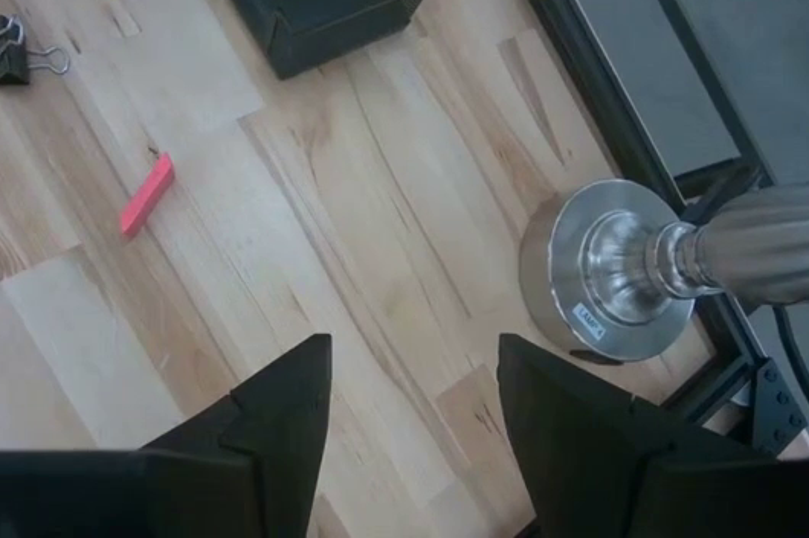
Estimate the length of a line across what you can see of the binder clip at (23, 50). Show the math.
Actual size ≈ 3.4 cm
Opposite edges: (19, 19), (28, 82)
Size in the image = sqrt((28 - 19)^2 + (82 - 19)^2) = 64 px
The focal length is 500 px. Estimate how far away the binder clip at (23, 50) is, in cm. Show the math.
Depth = focal length * actual size / size in the image = 500 * 3.4 / 64 = 26.6 cm
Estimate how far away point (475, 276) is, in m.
0.339
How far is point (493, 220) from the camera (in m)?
0.348
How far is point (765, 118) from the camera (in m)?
1.643
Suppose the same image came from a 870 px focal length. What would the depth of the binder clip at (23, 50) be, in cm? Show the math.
Depth = focal length * actual size / size in the image = 870 * 3.4 / 64 = 46.2 cm
